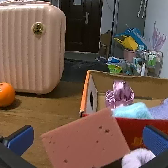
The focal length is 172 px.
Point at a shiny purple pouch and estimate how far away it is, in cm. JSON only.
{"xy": [119, 93], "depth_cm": 38.3}
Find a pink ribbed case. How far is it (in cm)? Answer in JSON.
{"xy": [14, 48], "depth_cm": 39.4}
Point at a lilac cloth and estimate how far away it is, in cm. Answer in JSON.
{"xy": [165, 111], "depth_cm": 33.7}
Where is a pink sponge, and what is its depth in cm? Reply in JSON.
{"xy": [87, 147], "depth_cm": 20.9}
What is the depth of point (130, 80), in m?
0.470
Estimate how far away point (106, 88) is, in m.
0.481
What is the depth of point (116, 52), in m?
3.004
